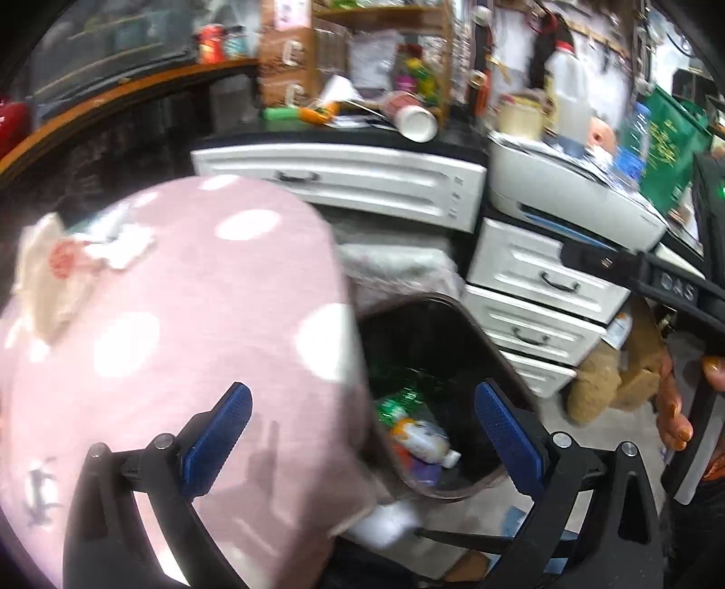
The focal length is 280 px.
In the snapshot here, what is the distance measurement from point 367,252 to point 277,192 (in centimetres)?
33.6

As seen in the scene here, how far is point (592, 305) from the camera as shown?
0.519 meters

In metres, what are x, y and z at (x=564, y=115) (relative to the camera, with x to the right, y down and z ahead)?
(0.372, -0.349, 0.321)

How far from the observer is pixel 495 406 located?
0.088m

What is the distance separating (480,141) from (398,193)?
0.687 ft

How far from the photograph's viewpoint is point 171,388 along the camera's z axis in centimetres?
14.7

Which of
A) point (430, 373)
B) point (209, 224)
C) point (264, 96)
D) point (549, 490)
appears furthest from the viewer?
point (264, 96)

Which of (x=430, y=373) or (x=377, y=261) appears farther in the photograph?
(x=377, y=261)

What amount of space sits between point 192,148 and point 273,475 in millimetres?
888

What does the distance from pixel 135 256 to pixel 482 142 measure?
0.602 metres

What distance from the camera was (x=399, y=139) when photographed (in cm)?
46.1

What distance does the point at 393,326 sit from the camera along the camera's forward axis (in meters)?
0.457

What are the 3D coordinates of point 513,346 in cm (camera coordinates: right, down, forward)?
(41.5, 11.7, 68.7)

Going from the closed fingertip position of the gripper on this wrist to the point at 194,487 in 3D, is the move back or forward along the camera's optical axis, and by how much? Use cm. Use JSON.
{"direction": "back", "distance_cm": 7.6}

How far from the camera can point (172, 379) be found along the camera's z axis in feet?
0.498

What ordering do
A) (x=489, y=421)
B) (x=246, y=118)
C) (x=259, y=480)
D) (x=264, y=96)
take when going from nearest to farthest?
(x=489, y=421) → (x=259, y=480) → (x=264, y=96) → (x=246, y=118)

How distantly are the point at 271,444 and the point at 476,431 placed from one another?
0.435 meters

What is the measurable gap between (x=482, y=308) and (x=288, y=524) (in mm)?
643

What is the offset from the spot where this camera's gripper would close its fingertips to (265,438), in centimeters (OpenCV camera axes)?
(-5.3, 3.8, 0.1)

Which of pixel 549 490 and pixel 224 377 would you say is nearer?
pixel 549 490

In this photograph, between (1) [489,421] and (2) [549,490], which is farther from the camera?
(1) [489,421]

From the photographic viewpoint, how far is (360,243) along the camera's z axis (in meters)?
0.698

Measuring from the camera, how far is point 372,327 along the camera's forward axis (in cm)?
43.5

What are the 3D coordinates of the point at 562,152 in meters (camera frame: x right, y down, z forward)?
(0.359, -0.273, 0.349)

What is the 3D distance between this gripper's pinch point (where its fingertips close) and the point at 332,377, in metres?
0.036

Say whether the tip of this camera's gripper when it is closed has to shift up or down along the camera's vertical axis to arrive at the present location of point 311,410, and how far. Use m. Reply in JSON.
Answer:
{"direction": "down", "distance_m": 0.024}

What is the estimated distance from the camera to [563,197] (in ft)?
1.235
